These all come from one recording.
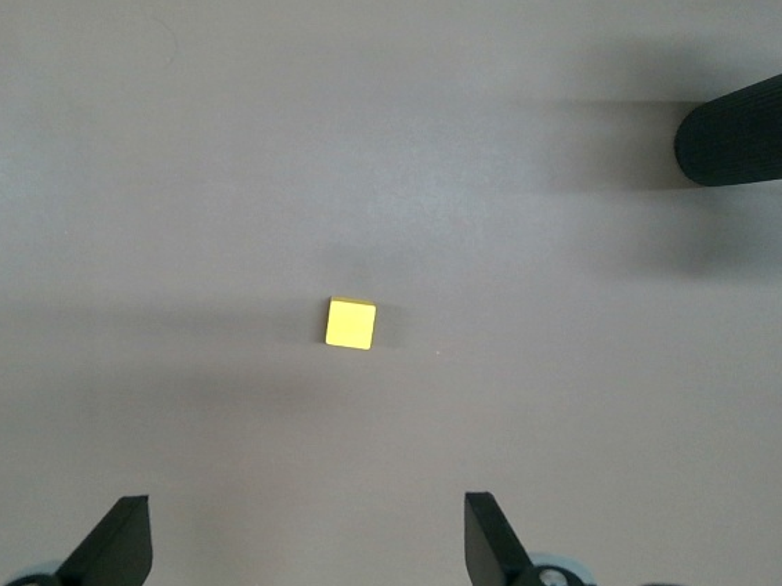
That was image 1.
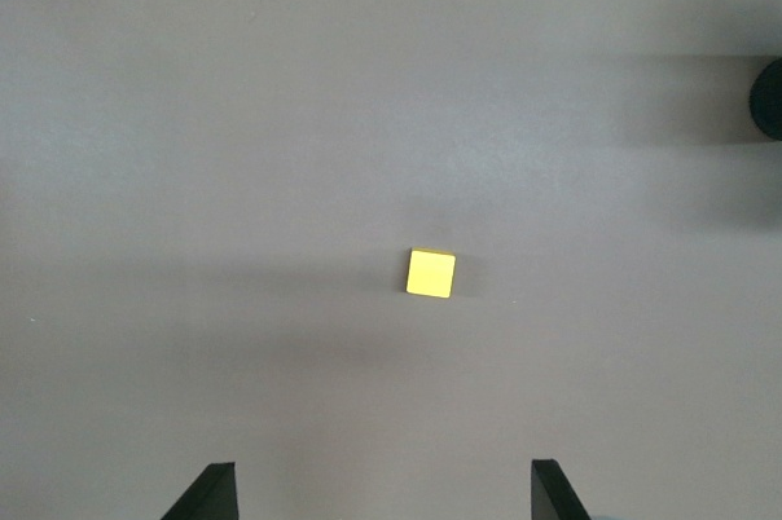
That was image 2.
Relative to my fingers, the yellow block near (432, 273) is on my right.
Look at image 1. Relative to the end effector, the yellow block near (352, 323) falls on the right.
